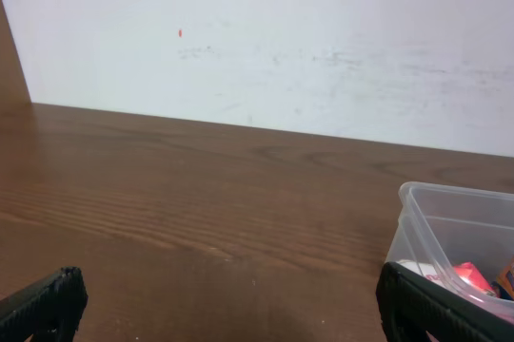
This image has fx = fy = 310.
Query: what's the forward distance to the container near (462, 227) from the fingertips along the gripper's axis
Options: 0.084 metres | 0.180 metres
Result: 0.180 metres
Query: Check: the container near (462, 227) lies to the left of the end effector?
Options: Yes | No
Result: No
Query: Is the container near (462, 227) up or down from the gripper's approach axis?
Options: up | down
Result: down
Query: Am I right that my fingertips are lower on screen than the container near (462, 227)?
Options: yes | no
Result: yes
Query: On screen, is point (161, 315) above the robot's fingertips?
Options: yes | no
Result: no
